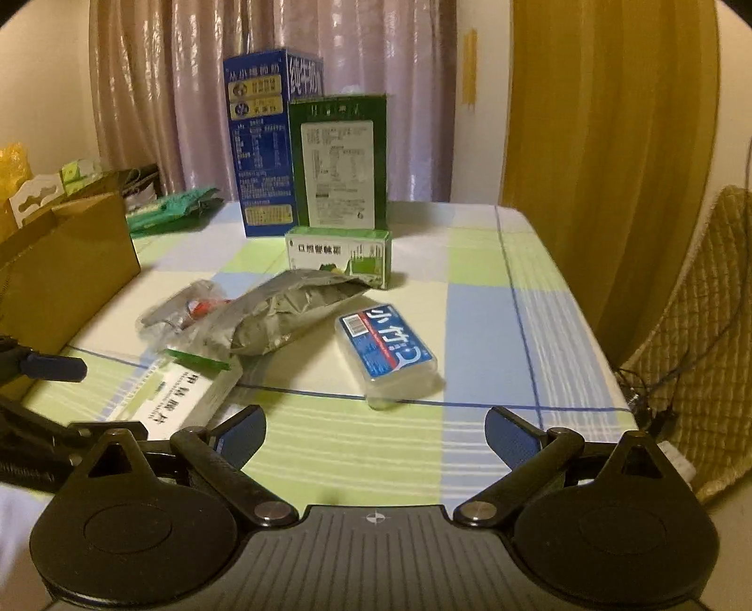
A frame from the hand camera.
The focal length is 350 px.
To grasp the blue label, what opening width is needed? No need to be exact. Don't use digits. Four centimetres
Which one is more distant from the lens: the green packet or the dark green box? The green packet
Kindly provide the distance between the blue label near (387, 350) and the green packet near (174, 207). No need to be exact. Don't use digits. Forty-eight centimetres
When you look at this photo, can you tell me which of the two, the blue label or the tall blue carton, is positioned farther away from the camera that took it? The tall blue carton
